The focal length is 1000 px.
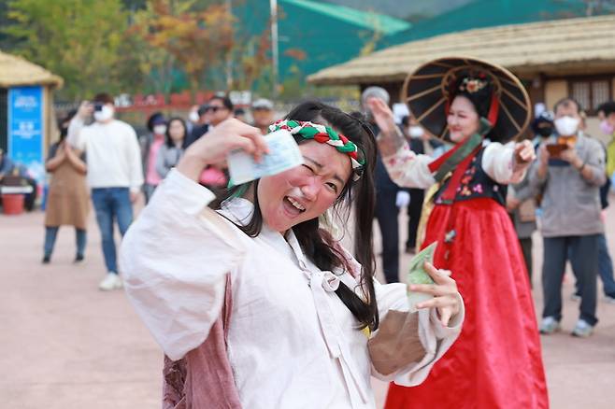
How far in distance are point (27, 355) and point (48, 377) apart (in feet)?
2.14

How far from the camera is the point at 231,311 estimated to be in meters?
2.18

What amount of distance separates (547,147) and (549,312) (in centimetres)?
116

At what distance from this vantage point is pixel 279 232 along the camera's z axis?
7.92 feet

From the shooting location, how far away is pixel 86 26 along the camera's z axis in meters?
29.0

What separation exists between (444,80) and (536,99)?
14.7 m

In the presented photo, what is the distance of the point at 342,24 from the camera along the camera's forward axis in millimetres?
42969

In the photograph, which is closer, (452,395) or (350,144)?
(350,144)

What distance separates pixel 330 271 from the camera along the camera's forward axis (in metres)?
2.54

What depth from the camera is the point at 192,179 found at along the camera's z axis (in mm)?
1929

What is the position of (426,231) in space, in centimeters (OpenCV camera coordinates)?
(59, 13, 496)

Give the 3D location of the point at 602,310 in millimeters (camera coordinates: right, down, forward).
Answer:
(2283, 821, 7758)

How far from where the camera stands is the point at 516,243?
4.83 m

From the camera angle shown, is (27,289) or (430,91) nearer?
(430,91)

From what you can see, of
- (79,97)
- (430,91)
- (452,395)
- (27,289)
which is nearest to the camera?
(452,395)

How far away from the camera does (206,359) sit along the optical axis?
2121 mm

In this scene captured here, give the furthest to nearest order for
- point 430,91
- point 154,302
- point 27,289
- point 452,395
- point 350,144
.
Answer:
1. point 27,289
2. point 430,91
3. point 452,395
4. point 350,144
5. point 154,302

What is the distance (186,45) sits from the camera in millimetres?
29938

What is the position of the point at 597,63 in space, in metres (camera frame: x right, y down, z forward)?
(5.18, -2.51, 17.88)

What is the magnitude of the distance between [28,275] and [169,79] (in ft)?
79.2

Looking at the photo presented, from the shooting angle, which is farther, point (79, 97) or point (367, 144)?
point (79, 97)

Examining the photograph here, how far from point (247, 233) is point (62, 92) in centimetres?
3017

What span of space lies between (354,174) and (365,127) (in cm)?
15
